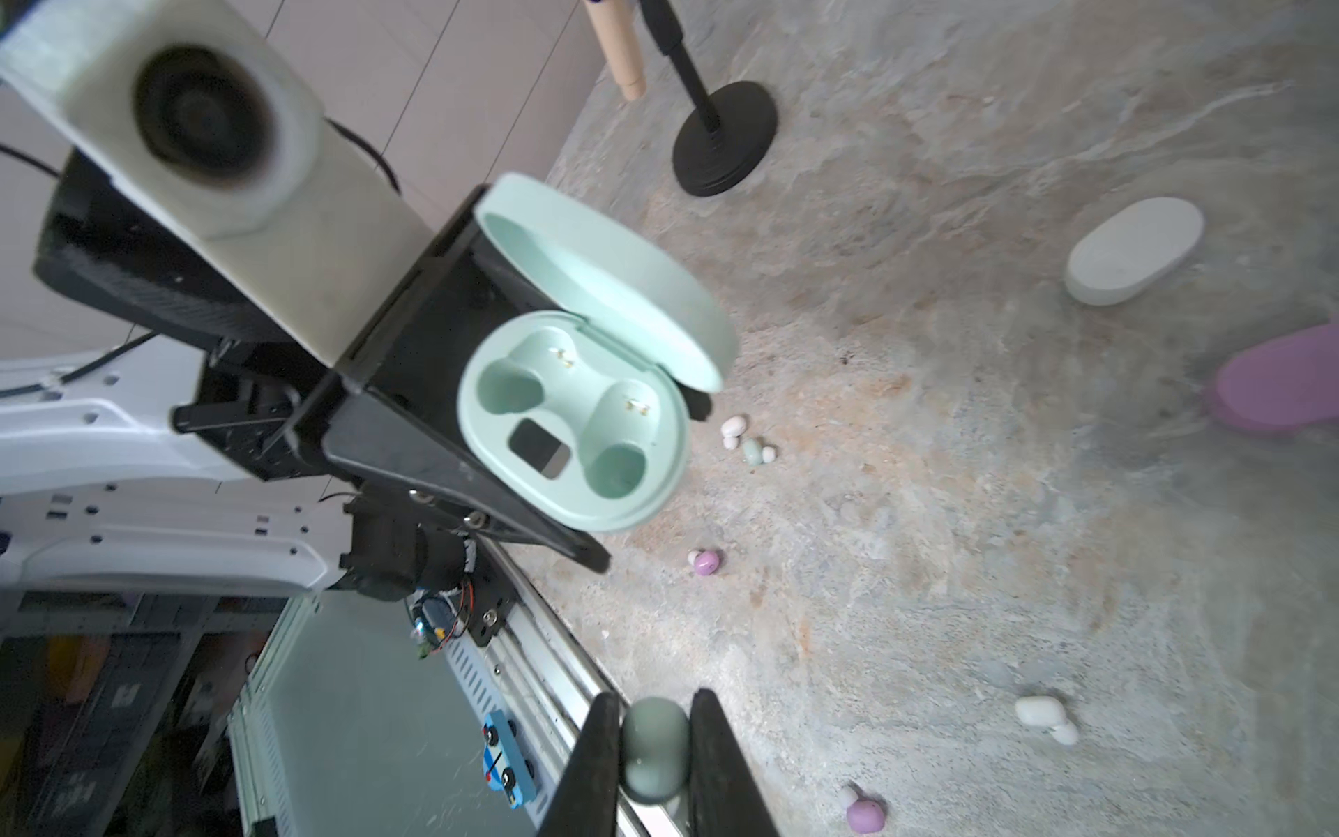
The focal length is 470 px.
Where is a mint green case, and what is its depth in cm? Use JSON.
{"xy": [579, 370], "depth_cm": 11.9}
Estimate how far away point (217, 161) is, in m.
0.095
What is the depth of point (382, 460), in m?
0.134
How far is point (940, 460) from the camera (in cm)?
31.8
